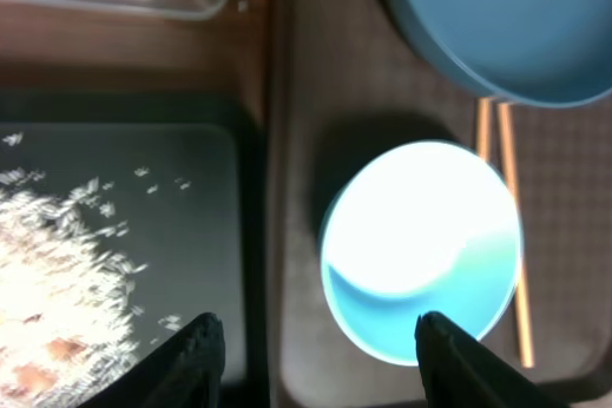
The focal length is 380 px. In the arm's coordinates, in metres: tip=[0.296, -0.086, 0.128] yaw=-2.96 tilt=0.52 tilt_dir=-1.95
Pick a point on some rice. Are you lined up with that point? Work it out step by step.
Rice: at (35, 343)
Going straight down, the gripper lands at: (250, 250)
Error right in the image ~ -0.106 m
Error up in the image ~ -0.044 m
Image right, in the arm's axes = (cos(yaw), sin(yaw)) = (cos(-2.96), sin(-2.96)) = (-0.984, -0.181)
Image up, in the arm's axes = (-sin(yaw), cos(yaw)) = (0.181, -0.984)
Move = error right * image right + error up * image up = -0.106 * (-0.984, -0.181) + (-0.044) * (0.181, -0.984) = (0.096, 0.062) m
Target = tip + move = (0.296, -0.086) + (0.096, 0.062) = (0.392, -0.024) m
Length of the move = sqrt(0.096**2 + 0.062**2) = 0.114 m
Lined up (within 0.02 m)? 0.114 >= 0.02, so no
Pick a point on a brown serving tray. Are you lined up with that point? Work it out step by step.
Brown serving tray: at (363, 100)
Going straight down, the gripper lands at: (250, 250)
Error right in the image ~ 0.071 m
Error up in the image ~ 0.091 m
Image right, in the arm's axes = (cos(yaw), sin(yaw)) = (cos(-2.96), sin(-2.96)) = (-0.984, -0.181)
Image up, in the arm's axes = (-sin(yaw), cos(yaw)) = (0.181, -0.984)
Move = error right * image right + error up * image up = 0.071 * (-0.984, -0.181) + 0.091 * (0.181, -0.984) = (-0.053, -0.102) m
Target = tip + move = (0.296, -0.086) + (-0.053, -0.102) = (0.243, -0.188) m
Length of the move = sqrt((-0.053)**2 + (-0.102)**2) = 0.115 m
Lined up (within 0.02 m)? 0.115 >= 0.02, so no
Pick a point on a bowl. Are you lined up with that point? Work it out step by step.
Bowl: at (421, 232)
Going straight down, the gripper lands at: (250, 250)
Error right in the image ~ 0.113 m
Error up in the image ~ 0.008 m
Image right, in the arm's axes = (cos(yaw), sin(yaw)) = (cos(-2.96), sin(-2.96)) = (-0.984, -0.181)
Image up, in the arm's axes = (-sin(yaw), cos(yaw)) = (0.181, -0.984)
Move = error right * image right + error up * image up = 0.113 * (-0.984, -0.181) + 0.008 * (0.181, -0.984) = (-0.110, -0.028) m
Target = tip + move = (0.296, -0.086) + (-0.110, -0.028) = (0.186, -0.114) m
Length of the move = sqrt((-0.110)**2 + (-0.028)**2) = 0.114 m
Lined up (within 0.02 m)? 0.114 >= 0.02, so no
